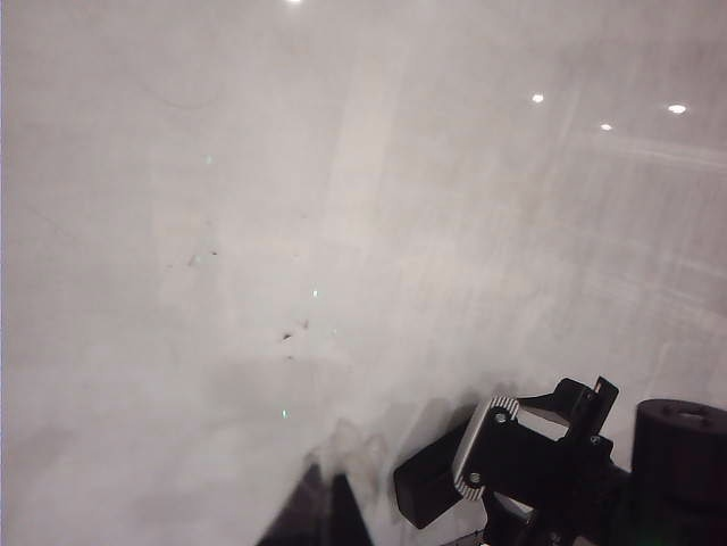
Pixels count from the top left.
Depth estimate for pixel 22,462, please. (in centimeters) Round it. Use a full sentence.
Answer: The estimated depth of pixel 22,462 from the camera is 25 cm.
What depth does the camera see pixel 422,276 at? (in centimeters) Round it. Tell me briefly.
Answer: The camera is separated from pixel 422,276 by 36 cm.
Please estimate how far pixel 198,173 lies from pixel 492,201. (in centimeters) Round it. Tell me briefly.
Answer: The distance from pixel 198,173 to pixel 492,201 is 21 cm.
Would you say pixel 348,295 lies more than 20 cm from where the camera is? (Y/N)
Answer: Y.
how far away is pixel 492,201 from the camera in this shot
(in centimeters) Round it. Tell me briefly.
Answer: The camera is separated from pixel 492,201 by 37 cm.
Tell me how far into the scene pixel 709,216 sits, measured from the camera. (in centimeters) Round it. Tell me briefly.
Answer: The photo places pixel 709,216 at a depth of 55 cm.
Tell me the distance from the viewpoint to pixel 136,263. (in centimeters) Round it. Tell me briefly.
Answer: The camera is separated from pixel 136,263 by 25 cm.
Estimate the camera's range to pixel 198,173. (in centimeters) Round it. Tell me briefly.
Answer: The camera sees pixel 198,173 at a depth of 25 cm.
